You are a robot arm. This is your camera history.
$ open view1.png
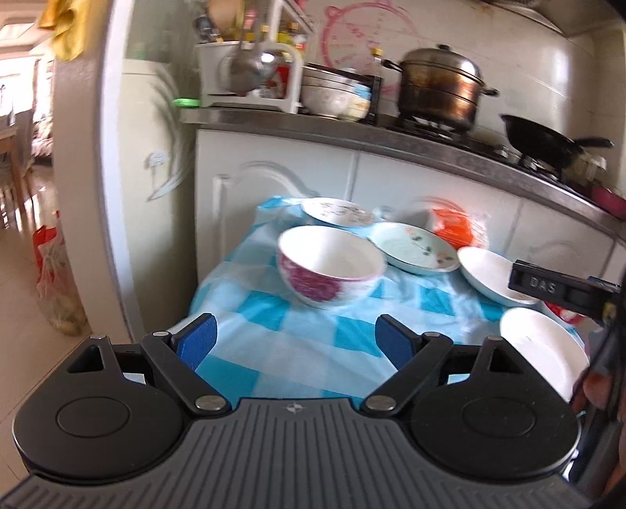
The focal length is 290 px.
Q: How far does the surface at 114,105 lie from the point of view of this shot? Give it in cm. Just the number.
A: 47.5
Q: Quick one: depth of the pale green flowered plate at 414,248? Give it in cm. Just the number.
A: 52.5
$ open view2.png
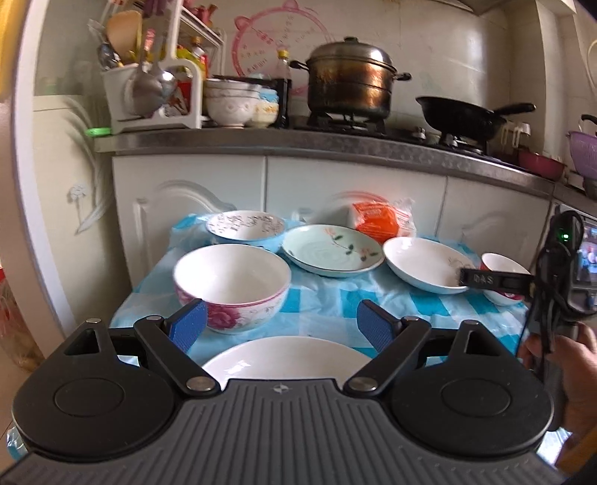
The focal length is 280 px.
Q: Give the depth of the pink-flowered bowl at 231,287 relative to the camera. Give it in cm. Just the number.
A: 36.0
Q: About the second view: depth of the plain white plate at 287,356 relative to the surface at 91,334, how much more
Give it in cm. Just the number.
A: 18.7
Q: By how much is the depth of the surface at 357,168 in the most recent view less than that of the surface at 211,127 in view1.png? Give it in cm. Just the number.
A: 16.5
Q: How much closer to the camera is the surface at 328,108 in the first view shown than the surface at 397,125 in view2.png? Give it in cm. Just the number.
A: 32.5
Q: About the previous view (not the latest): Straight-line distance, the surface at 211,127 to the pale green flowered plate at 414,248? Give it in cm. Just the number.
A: 60.7
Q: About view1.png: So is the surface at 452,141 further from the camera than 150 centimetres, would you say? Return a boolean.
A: false
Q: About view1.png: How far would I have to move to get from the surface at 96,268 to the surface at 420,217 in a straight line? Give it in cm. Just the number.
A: 85.5
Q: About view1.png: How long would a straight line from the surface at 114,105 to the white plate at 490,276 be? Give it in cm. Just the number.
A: 83.4
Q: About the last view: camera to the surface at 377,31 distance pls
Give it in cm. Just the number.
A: 79.1
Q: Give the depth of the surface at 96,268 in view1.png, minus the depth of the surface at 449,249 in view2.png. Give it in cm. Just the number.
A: 20.6
